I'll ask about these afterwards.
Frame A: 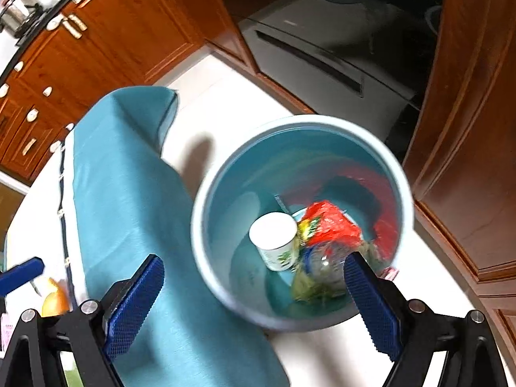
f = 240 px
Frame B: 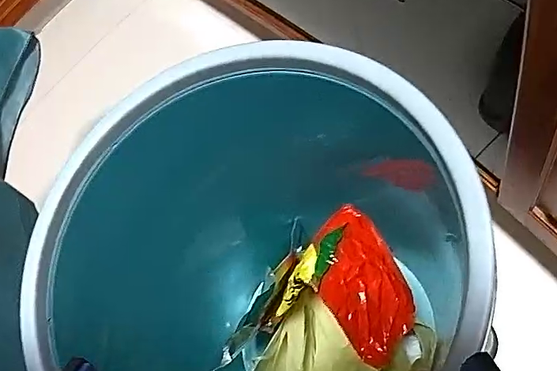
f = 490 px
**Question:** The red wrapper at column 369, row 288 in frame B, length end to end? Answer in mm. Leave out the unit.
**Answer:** 95

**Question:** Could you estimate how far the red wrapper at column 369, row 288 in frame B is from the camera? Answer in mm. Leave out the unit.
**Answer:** 311

